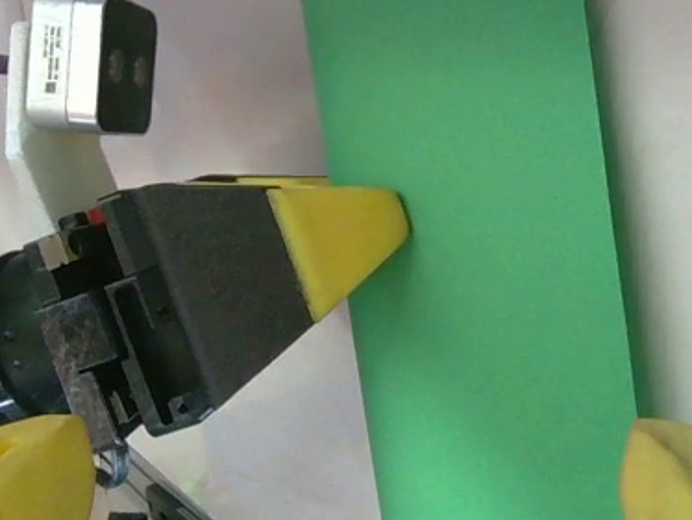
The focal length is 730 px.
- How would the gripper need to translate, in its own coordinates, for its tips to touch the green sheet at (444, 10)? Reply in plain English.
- In gripper coordinates, the offset from the fingertips to the green sheet is 2 cm right, 3 cm up and 13 cm forward.
